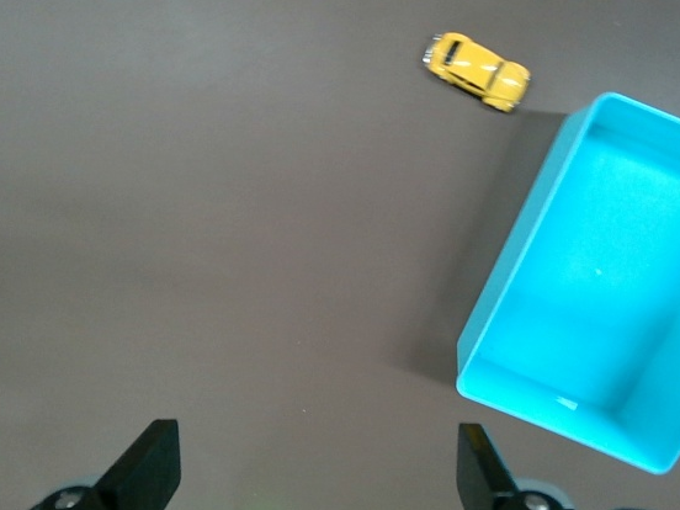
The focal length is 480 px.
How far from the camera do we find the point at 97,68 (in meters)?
0.567

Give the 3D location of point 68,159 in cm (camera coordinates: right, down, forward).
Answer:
(-33.5, -11.8, 59.6)

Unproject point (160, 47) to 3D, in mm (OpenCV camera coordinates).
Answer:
(-205, -238, 552)

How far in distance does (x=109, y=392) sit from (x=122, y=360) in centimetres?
5.6

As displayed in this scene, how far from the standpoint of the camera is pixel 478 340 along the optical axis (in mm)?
472

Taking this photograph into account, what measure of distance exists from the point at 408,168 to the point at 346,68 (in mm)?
130

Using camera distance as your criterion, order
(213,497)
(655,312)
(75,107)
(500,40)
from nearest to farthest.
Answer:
1. (500,40)
2. (655,312)
3. (75,107)
4. (213,497)

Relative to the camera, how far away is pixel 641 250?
53.0 cm

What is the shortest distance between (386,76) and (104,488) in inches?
19.55

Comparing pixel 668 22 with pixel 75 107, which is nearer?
pixel 668 22

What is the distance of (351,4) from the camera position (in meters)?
0.516

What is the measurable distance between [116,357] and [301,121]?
1.323ft

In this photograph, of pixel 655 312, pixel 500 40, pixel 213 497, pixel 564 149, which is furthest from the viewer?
pixel 213 497

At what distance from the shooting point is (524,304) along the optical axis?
22.13 inches

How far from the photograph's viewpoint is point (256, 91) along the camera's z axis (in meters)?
0.549

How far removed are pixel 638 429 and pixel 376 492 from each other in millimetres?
338

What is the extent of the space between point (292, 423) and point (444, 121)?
0.429m

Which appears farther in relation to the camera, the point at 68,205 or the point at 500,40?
the point at 68,205

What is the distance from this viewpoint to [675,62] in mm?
486

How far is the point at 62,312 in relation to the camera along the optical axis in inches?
25.39

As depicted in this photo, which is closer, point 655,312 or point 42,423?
point 655,312

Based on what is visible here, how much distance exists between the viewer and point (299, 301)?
0.598 m

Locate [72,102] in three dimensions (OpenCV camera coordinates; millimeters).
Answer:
(-322, -183, 580)
